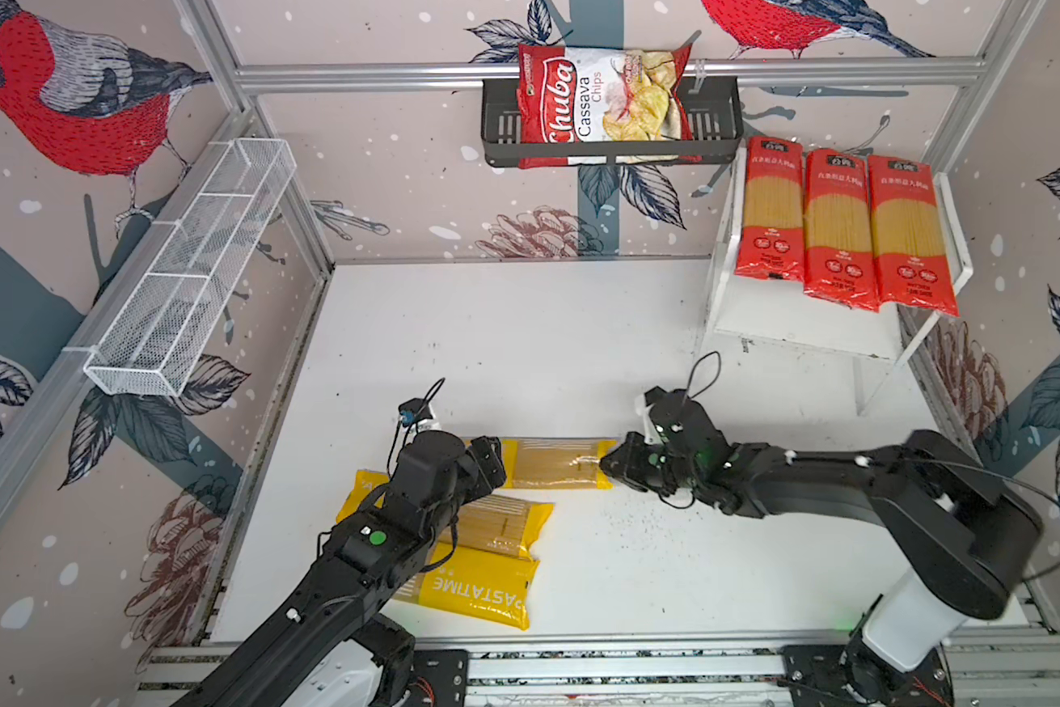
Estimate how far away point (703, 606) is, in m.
0.805
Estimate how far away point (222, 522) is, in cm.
93.0
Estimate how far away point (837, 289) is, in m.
0.708
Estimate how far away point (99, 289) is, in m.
0.706
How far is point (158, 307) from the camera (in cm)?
74.4
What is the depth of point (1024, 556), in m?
0.471
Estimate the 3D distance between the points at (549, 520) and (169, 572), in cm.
52.6
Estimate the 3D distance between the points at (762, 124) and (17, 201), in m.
1.043
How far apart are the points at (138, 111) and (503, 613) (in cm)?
82.7
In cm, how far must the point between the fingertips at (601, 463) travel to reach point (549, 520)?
11.5
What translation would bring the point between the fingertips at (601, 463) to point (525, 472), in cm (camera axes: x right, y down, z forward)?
-11.7, 1.8, 1.3
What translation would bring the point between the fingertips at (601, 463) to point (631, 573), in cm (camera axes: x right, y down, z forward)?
4.0, 14.3, -5.3
